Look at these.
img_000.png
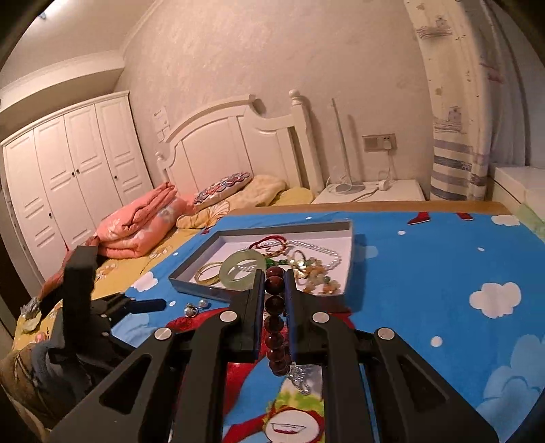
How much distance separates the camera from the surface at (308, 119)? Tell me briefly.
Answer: Roughly 1.015 m from the viewpoint.
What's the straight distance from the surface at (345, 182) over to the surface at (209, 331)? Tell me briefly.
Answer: 1.136 m or so.
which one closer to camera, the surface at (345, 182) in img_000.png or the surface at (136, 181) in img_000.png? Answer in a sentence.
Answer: I'd say the surface at (345, 182) in img_000.png.
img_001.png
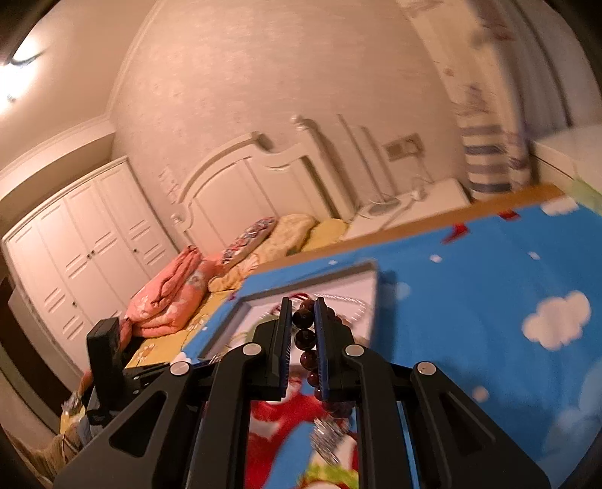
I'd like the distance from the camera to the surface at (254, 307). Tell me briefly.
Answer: About 0.464 m.
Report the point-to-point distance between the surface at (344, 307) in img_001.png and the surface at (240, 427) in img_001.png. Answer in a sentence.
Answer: They're about 0.290 m apart.
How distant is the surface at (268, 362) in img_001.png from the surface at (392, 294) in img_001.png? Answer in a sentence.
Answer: My estimate is 0.258 m.
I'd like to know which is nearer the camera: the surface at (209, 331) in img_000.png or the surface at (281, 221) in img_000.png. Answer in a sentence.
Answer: Pretty sure it's the surface at (209, 331) in img_000.png.
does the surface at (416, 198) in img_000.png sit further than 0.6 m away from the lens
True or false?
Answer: true
